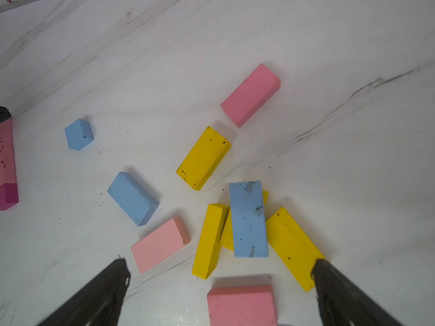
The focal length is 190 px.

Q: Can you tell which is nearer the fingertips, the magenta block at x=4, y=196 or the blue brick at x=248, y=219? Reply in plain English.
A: I'd say the blue brick.
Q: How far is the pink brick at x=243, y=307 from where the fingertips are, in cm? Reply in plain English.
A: roughly 10.6 cm
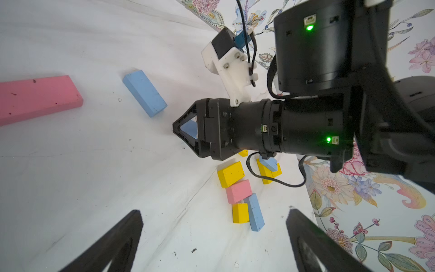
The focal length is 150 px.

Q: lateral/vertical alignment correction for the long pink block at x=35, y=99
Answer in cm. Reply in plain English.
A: It needs 16.3 cm to the left and 5.1 cm up.
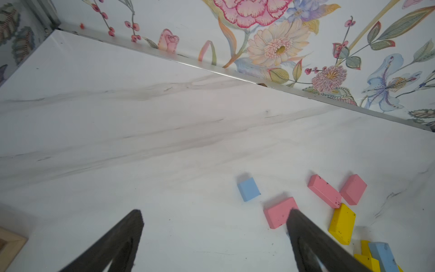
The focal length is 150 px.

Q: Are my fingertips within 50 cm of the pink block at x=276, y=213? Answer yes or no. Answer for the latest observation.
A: yes
